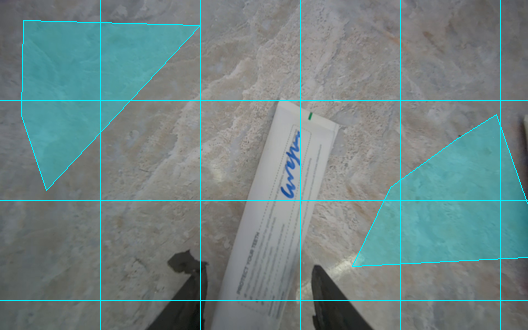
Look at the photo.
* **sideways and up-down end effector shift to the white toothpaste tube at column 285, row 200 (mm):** 15 right, then 16 up
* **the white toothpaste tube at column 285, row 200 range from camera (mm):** 119
